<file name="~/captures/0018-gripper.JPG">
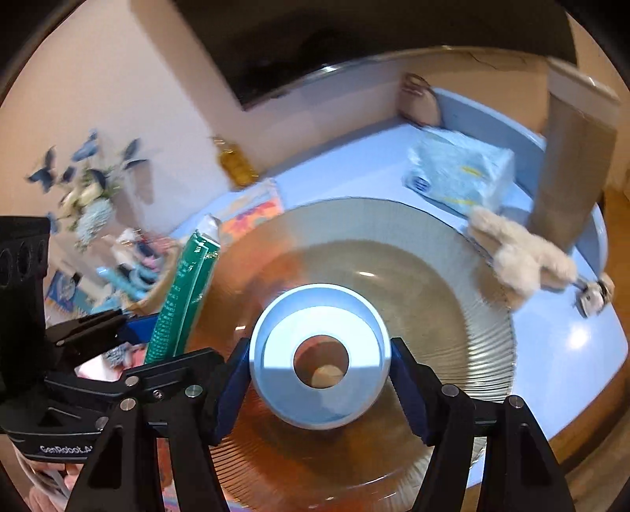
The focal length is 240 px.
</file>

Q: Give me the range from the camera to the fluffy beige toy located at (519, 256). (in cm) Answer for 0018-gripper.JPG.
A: Around 14.5 cm
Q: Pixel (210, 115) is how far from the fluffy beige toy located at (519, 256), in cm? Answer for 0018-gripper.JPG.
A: Around 51.1 cm
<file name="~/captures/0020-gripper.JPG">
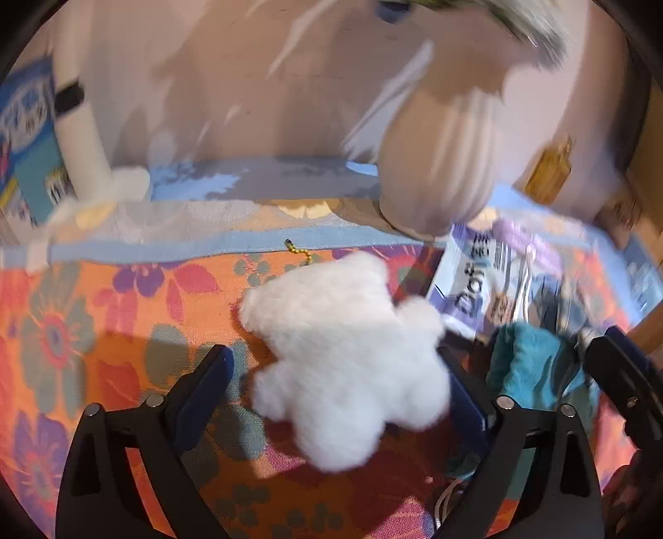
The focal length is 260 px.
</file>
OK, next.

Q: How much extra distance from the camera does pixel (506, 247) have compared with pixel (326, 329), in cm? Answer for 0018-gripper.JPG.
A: Around 3.4 cm
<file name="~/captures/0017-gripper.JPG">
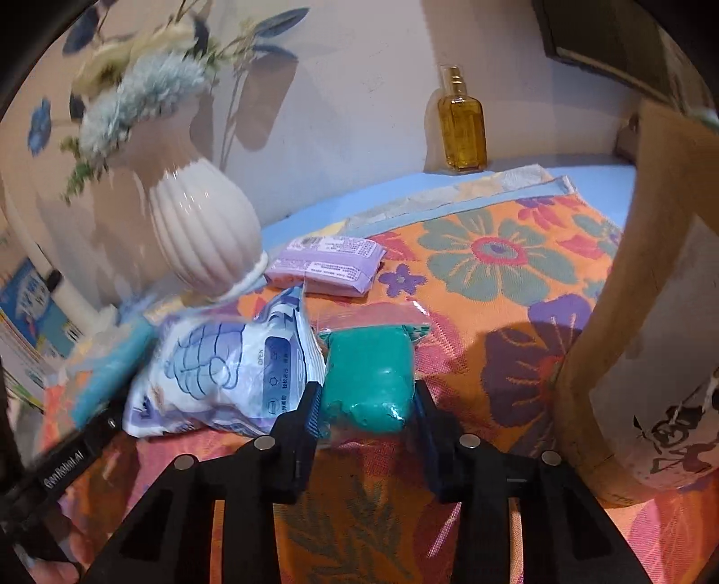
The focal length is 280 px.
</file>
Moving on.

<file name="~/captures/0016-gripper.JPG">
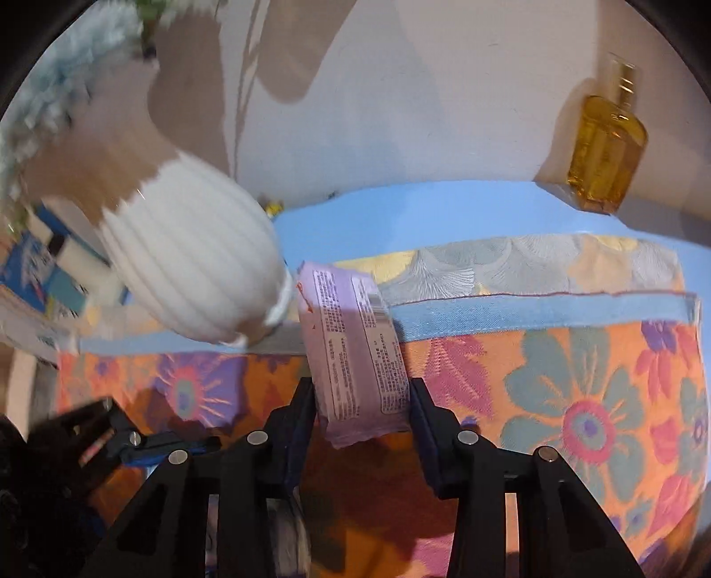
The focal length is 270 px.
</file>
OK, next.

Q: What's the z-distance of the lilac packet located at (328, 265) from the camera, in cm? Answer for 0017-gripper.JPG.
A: Around 17.1 cm
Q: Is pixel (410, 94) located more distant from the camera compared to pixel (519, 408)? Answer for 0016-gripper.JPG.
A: Yes
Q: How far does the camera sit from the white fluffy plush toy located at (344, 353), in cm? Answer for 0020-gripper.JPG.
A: Around 8.4 cm
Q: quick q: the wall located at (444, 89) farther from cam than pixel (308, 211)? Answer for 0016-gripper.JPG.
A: No
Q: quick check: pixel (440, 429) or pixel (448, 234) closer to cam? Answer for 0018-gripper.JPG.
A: Pixel (440, 429)
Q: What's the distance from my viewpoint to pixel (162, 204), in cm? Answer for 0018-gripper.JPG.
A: Around 47.3 cm
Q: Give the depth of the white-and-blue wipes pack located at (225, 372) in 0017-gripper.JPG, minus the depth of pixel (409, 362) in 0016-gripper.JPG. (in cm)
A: -3.2 cm
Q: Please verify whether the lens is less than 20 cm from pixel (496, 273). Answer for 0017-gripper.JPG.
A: Yes
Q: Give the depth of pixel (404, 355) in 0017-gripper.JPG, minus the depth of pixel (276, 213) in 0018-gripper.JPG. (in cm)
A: -24.8 cm
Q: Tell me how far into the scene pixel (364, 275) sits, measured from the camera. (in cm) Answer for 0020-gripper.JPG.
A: Around 11.1 cm
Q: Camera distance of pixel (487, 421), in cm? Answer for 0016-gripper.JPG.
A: Around 11.6 cm
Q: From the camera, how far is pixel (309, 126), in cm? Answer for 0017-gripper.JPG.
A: Around 24.7 cm
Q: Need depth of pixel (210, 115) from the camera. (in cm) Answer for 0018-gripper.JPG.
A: Around 35.4 cm
